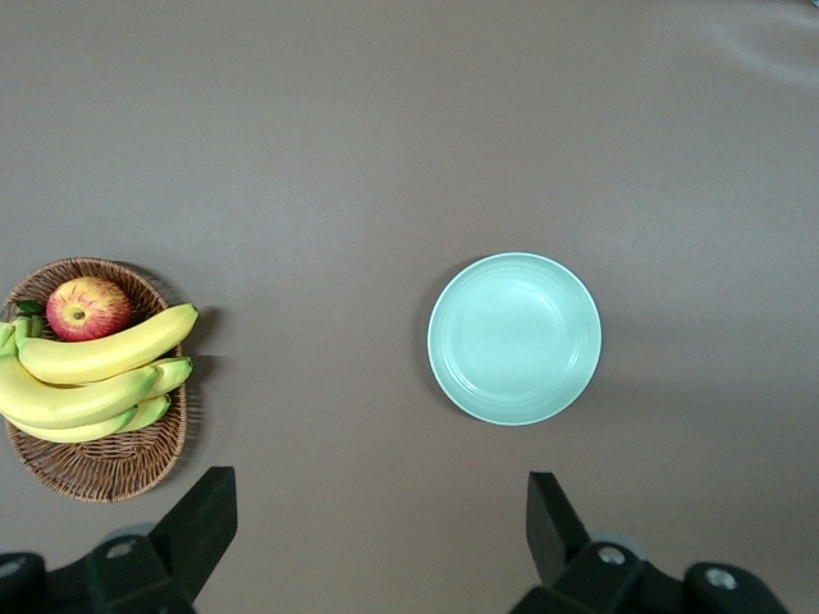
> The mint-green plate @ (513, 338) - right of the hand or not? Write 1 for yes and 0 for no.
1
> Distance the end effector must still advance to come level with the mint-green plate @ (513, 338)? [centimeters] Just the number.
42.4
